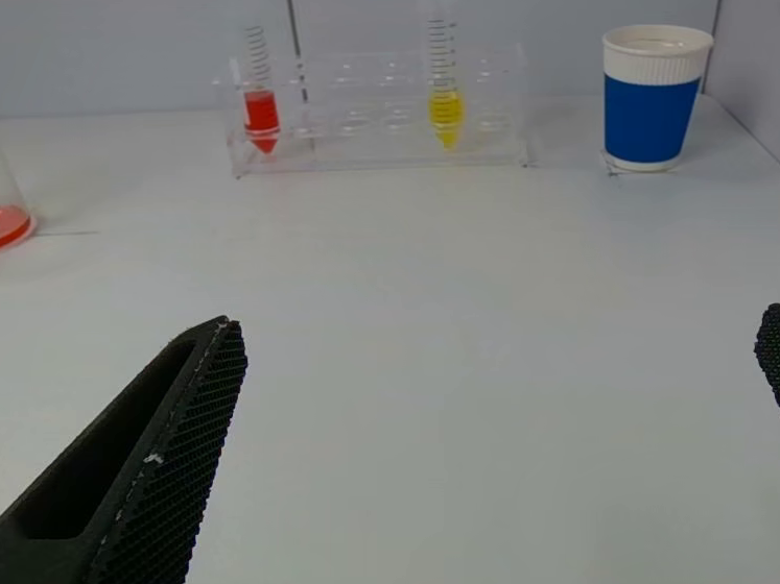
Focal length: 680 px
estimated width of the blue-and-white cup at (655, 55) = 6 cm
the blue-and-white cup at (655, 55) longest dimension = 11 cm
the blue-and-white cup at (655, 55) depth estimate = 46 cm
